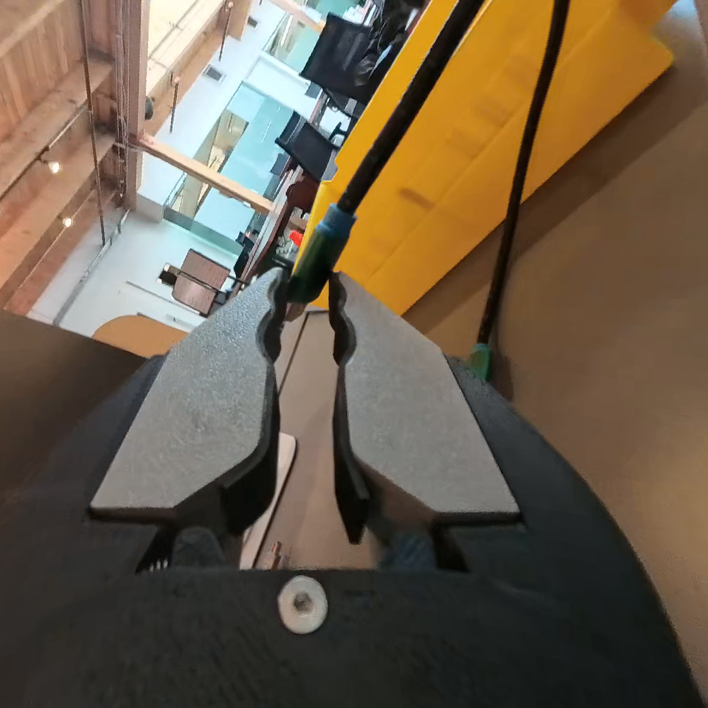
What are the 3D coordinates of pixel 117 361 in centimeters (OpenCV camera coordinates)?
(-28.2, 0.6, 46.4)

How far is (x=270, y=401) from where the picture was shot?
85mm

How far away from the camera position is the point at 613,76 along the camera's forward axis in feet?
0.73

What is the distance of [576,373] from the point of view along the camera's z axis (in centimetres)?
20.6

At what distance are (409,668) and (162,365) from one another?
0.226ft

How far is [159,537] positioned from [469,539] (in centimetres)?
4.5

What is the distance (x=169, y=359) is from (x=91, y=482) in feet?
0.10

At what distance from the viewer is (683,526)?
15.0 cm

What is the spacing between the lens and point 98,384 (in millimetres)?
455

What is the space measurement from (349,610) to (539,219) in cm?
27.5

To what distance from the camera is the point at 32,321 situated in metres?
0.50

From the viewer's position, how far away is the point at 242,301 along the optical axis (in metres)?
0.11

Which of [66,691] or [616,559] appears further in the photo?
[616,559]

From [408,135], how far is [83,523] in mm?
250

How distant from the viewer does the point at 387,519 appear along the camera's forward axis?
7.4cm

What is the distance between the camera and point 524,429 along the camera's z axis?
0.08 metres

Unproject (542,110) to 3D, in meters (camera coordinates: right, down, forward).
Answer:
(0.094, -0.127, 0.215)

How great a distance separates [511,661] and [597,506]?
0.03 metres

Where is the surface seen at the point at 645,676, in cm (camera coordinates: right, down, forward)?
(3.2, 3.6, 5.6)
